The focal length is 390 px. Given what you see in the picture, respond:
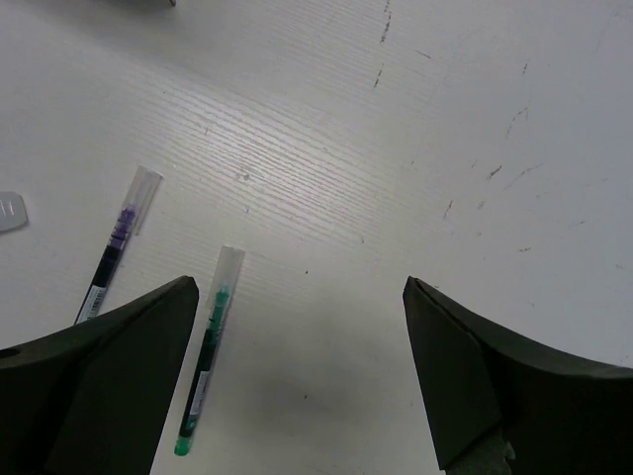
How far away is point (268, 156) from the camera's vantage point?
26.5 centimetres

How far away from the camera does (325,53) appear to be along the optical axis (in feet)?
0.88

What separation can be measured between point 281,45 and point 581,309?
286 millimetres

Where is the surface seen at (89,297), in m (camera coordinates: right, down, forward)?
(-0.147, 0.035, 0.249)

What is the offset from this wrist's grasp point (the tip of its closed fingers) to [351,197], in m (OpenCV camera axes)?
(0.030, -0.048, 0.119)

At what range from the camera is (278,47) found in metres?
0.27

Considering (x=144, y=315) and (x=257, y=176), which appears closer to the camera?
(x=144, y=315)

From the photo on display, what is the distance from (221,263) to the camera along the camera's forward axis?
0.26 metres

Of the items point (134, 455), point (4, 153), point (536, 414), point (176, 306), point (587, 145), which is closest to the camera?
point (536, 414)

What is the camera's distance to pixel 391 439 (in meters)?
0.27

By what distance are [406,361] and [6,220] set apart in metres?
0.28

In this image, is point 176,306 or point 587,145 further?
point 587,145

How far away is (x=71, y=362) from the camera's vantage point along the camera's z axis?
2.89 inches

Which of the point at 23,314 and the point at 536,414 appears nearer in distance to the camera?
the point at 536,414

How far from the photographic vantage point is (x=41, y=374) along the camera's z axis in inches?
2.57

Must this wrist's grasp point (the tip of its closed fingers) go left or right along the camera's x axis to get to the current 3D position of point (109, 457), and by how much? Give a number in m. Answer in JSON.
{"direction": "left", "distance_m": 0.041}

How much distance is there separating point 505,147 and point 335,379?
204 millimetres

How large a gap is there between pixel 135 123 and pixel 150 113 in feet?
0.04

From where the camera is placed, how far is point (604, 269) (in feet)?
0.92

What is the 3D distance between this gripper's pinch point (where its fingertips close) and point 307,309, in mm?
120

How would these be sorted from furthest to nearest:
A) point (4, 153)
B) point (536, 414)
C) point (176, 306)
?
point (4, 153) → point (176, 306) → point (536, 414)

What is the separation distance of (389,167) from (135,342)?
0.21 metres

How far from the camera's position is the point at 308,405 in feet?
0.88

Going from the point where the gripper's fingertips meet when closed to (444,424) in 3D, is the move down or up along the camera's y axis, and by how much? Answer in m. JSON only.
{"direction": "down", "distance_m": 0.033}

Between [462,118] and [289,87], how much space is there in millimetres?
124

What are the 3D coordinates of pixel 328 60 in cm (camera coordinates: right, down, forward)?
(0.8, -12.7, 26.8)

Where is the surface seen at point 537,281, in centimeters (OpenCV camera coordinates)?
(16.0, 2.8, 27.8)
